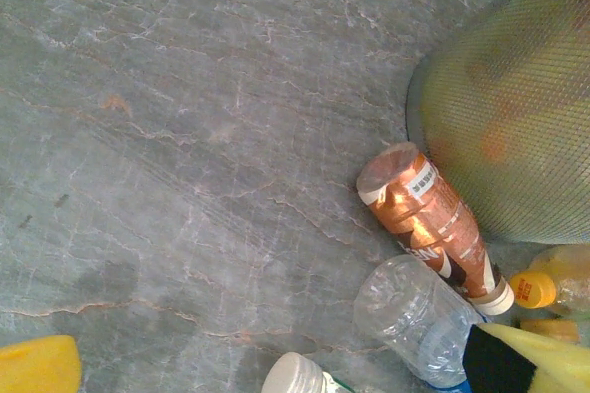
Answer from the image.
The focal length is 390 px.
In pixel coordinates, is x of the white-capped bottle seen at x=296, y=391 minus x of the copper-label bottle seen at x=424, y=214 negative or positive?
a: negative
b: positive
a
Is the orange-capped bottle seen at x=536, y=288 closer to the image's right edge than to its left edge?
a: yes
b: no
a
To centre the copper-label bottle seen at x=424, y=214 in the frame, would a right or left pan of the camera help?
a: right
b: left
a
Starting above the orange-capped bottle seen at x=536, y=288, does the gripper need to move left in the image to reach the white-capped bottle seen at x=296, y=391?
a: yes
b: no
a
